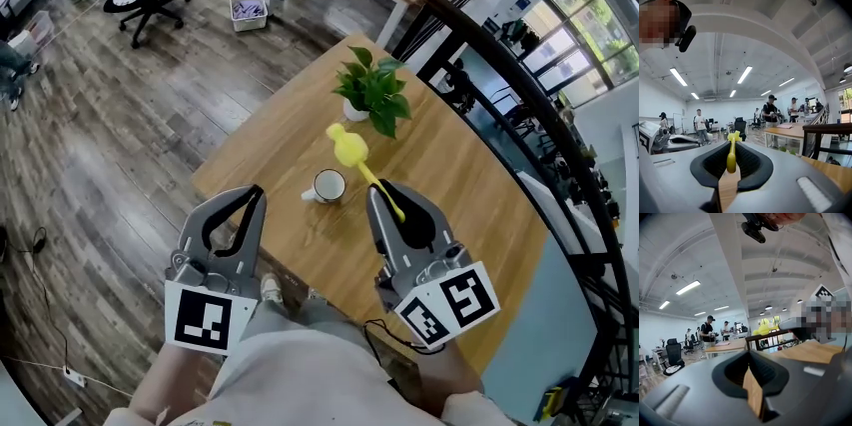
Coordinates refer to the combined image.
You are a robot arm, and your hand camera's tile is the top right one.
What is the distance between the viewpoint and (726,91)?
534.9 centimetres

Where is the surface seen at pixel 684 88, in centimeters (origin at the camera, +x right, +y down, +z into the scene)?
(-398.4, -128.0, 311.6)

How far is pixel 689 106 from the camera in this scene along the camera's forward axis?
15.285 feet

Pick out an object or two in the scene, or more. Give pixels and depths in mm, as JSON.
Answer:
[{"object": "brush", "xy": [731, 155], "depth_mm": 71}]

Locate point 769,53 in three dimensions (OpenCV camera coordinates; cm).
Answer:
(116.2, -238.0, 252.8)

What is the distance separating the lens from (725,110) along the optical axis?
18.781 ft

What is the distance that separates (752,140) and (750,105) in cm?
391.1

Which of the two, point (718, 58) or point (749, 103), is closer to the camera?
point (718, 58)

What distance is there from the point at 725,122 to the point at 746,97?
119.73 inches

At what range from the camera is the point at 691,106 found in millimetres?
4735

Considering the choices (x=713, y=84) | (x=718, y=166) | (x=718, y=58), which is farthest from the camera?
(x=713, y=84)

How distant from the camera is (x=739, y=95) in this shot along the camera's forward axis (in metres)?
6.152

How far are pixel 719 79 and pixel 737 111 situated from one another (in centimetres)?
340.6

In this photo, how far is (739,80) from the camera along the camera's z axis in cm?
305.1

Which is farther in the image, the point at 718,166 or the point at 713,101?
the point at 713,101

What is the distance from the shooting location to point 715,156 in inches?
2.19

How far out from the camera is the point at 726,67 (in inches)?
115.06

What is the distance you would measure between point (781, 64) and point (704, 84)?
4822mm
